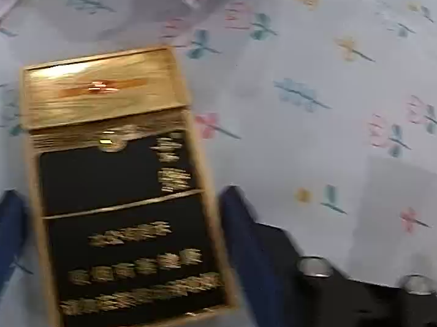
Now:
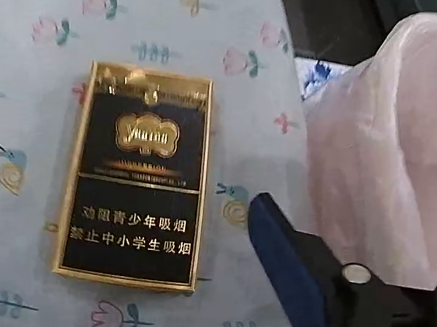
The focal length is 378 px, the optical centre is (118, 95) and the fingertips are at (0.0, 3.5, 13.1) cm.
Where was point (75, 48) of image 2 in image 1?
[408, 164]
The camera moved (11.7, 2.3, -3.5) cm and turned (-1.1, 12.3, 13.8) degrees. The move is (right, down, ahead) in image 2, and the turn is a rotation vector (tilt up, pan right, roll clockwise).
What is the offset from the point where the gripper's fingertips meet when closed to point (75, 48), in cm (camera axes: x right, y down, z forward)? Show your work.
Match in image 1: (408, 164)
Lens distortion: too large to triangulate
Estimated depth ≈ 18.3 cm
Right of the camera = (x - centre x) · depth / focal length = (75 - 118) · 18.3 / 378 = -2.1 cm
Down from the camera = (y - centre y) · depth / focal length = (48 - 95) · 18.3 / 378 = -2.3 cm
From the fingertips = (right, down, depth) - fingertips = (-2.1, -2.3, 18.3) - (0.0, 3.5, 13.1) = (-2.1, -5.8, 5.2) cm
If I closed now, would that point be between the fingertips? no
